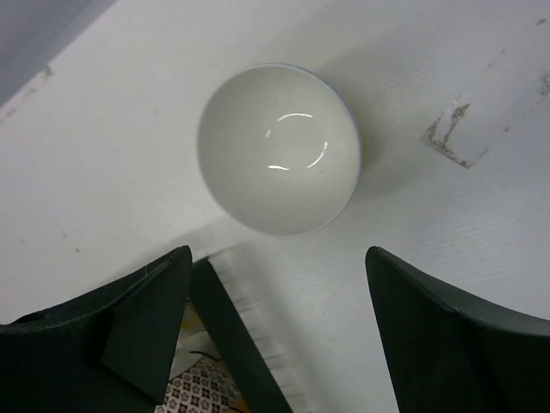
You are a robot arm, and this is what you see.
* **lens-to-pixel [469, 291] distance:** 28cm
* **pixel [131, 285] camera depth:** 10cm
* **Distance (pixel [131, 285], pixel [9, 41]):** 44cm
